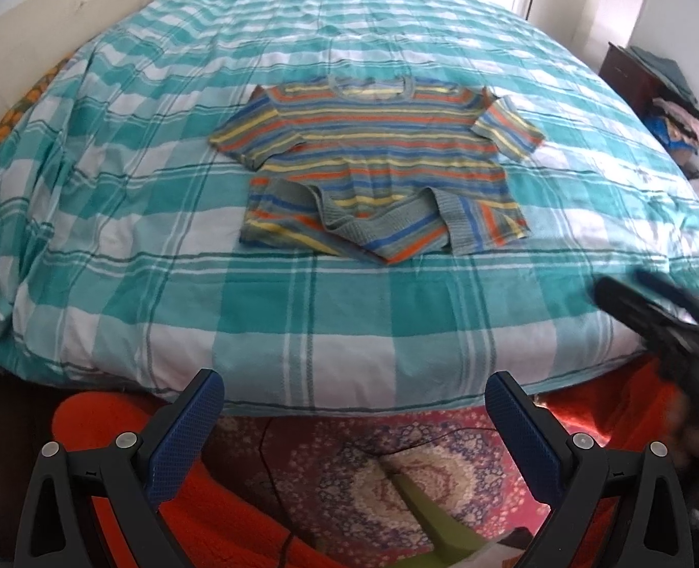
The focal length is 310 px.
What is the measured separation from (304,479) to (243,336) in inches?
20.21

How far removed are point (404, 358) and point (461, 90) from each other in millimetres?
547

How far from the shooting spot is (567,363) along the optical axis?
11.05 inches

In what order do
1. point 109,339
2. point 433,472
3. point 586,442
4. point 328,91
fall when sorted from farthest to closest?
point 433,472 → point 328,91 → point 109,339 → point 586,442

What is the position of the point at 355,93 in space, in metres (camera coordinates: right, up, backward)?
(0.010, 0.356, -0.512)

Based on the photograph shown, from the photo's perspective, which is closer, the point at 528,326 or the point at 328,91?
the point at 528,326

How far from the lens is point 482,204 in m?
0.351

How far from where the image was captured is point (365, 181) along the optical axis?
387 millimetres

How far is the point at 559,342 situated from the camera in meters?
0.275

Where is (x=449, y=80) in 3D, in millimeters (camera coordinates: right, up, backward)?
(210, 427, -536)

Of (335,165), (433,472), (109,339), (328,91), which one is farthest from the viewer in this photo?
(433,472)

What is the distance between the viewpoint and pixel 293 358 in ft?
0.920

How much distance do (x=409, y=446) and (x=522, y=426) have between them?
2.191 ft

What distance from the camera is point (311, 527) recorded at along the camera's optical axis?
1.836ft

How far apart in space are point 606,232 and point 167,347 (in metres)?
0.597

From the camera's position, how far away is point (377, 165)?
15.96 inches

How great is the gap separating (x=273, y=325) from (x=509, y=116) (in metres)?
0.526

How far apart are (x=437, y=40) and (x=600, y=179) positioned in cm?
59.1

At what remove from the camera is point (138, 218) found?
0.377m

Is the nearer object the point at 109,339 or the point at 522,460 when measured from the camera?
the point at 522,460

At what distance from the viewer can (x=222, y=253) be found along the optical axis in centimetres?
34.2

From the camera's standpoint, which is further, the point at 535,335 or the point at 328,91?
the point at 328,91

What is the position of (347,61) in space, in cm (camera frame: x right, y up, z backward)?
(-0.5, 49.6, -57.5)
